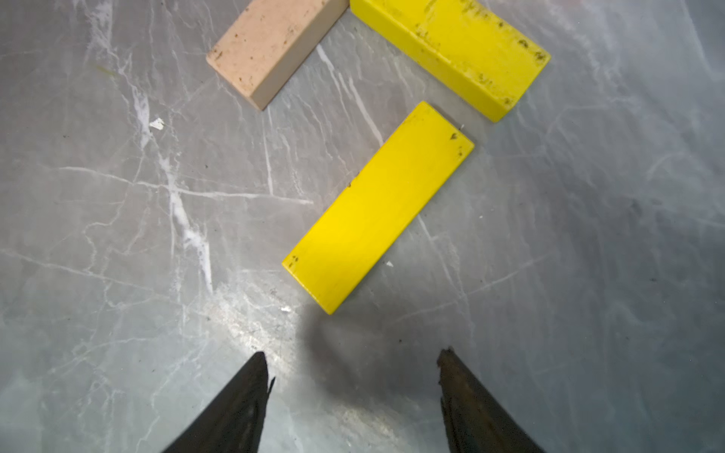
What three-part shift, in the hand's frame, reaches the yellow wooden bar at x=424, y=151? Round it. Answer in a sentence.
=> In gripper coordinates, the offset from the fingertips to the yellow wooden bar at x=424, y=151 is 3 cm right, 6 cm up and 5 cm forward.
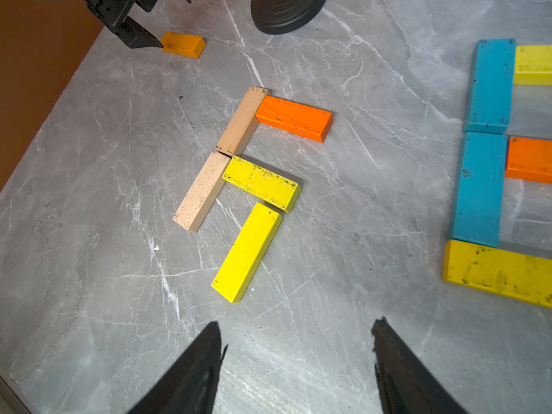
What three-part shift, in the hand's frame, reaches the orange block at x=306, y=121? Round it. Answer in a sentence.
=> In gripper coordinates, the offset from the fingertips to the orange block at x=306, y=121 is 1 cm right, 5 cm up and 20 cm forward.
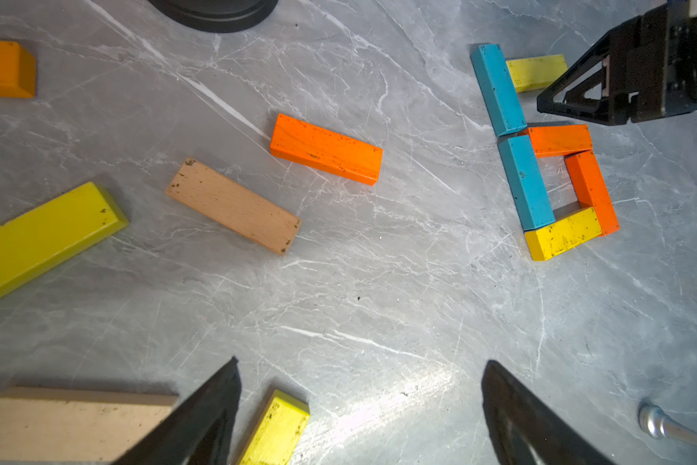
What three-part shift, in the hand's frame, reaches the rectangle at x=200, y=188? Round it. Answer in a sentence.
=> In gripper coordinates, the offset from the fingertips to the rectangle at x=200, y=188 is 11 cm left, 3 cm up and 11 cm forward.
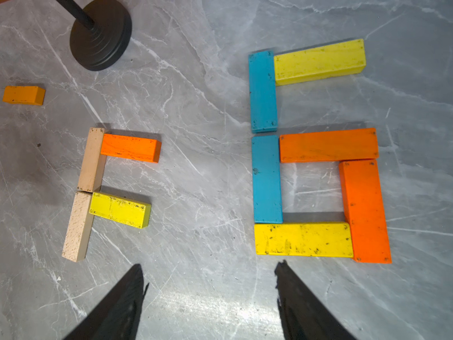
What three-part shift, in the hand's frame, reaches the yellow wooden bar at x=338, y=59? Round it. Answer in a sentence.
=> In gripper coordinates, the offset from the fingertips to the yellow wooden bar at x=338, y=59 is 14 cm right, 9 cm up and 17 cm forward.
